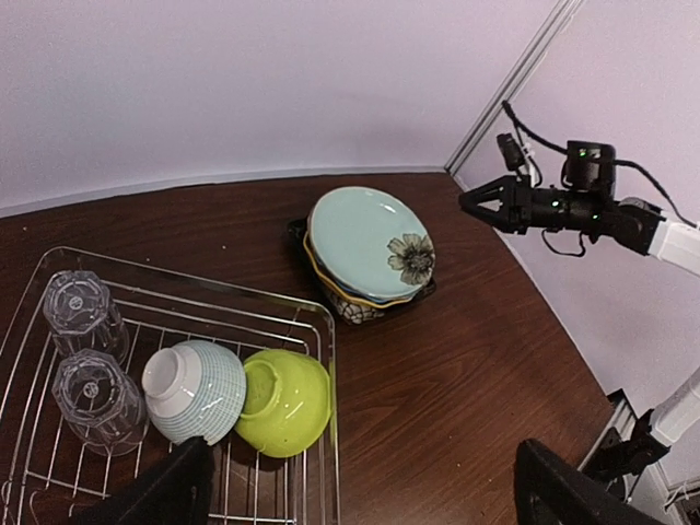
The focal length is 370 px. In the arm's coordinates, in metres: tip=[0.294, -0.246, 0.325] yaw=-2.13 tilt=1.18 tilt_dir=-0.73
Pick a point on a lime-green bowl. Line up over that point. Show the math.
Lime-green bowl: pixel (286, 415)
Spot straight below the gripper: (245, 510)
Offset right in the picture: about 0.015 m
Offset up in the picture: about 0.083 m
Picture right, in the arm's axes = (cos(yaw), sin(yaw)) = (cos(-2.13), sin(-2.13)) = (-0.531, -0.848)
Picture up, in the arm's axes = (-sin(yaw), cos(yaw)) = (0.848, -0.531)
Move = offset right * picture right + offset up * picture up = 0.015 * (-0.531, -0.848) + 0.083 * (0.848, -0.531) = (0.062, -0.057) m
Target = tip + move = (0.294, -0.246) + (0.062, -0.057) = (0.356, -0.303) m
Length of the move = sqrt(0.062^2 + (-0.057)^2) = 0.084 m
Lined up before moving (within 0.02 m)? 0.084 >= 0.02, so no
